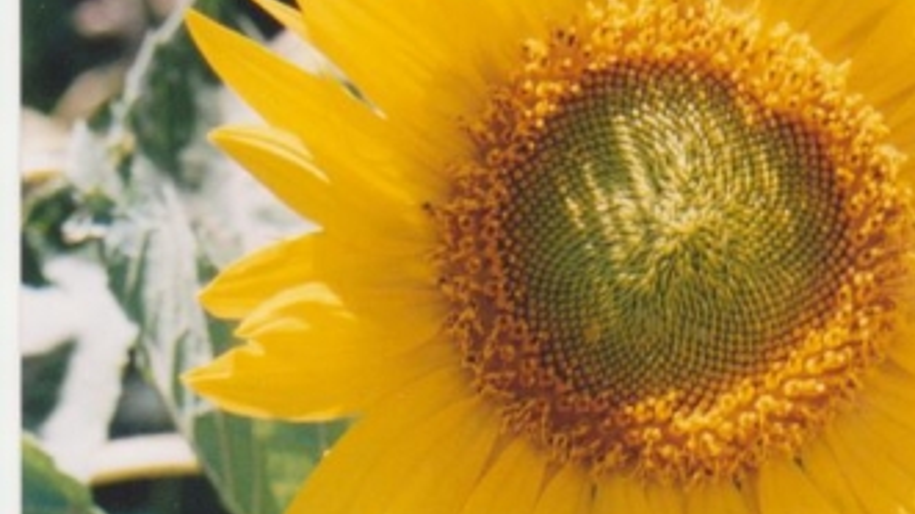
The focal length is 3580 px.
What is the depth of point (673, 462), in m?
0.575
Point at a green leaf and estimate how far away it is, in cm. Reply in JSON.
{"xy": [167, 269], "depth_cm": 62.1}
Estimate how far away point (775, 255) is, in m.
0.573
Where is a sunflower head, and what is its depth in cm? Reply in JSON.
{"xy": [697, 241], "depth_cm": 56.8}
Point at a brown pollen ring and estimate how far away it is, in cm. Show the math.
Location: (673, 241)
Opposite edges: (595, 468), (750, 15)
Size in the image = √((750 − 595)² + (468 − 15)²) = 479 px
Real size ≈ 7.6 cm
Distance from the camera = focal length × real size ÷ size in the image = 3580 × 7.6 ÷ 479 = 56.8 cm
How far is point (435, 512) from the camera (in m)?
0.566
